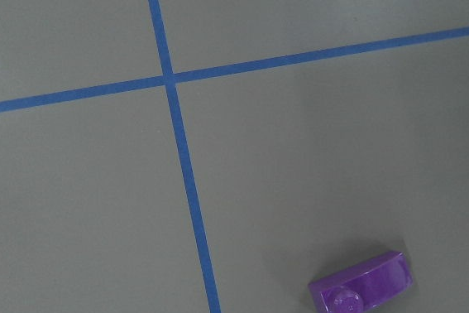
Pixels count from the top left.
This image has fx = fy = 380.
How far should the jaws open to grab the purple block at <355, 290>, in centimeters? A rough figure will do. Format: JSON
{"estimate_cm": 4}
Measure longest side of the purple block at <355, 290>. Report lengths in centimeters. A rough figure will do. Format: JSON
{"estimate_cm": 9}
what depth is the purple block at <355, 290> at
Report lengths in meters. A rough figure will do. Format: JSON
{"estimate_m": 0.34}
